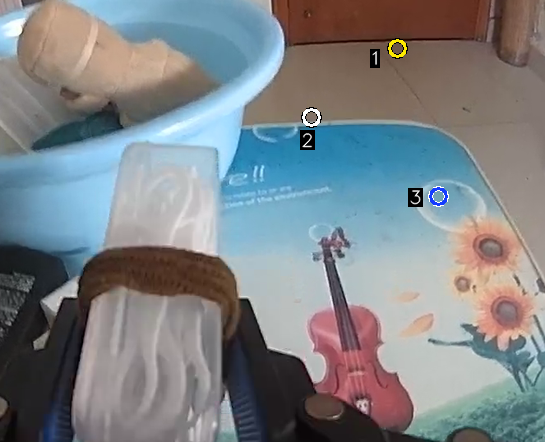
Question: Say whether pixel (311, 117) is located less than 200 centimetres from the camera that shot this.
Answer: yes

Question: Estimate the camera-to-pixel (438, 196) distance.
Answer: 31.4 centimetres

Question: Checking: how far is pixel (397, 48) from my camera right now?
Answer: 173.7 centimetres

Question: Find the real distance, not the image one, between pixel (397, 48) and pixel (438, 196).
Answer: 158.6 centimetres

